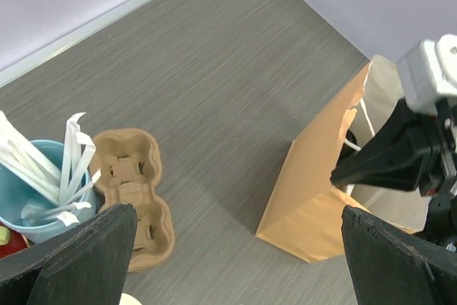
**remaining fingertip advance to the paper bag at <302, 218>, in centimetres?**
Still 16.4 cm.

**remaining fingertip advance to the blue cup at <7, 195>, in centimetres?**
Still 16.3 cm.

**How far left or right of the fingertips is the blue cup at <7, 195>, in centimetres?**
Best guess: 27.9 cm to the left.

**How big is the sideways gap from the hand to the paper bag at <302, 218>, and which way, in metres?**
Close to 0.079 m to the right.

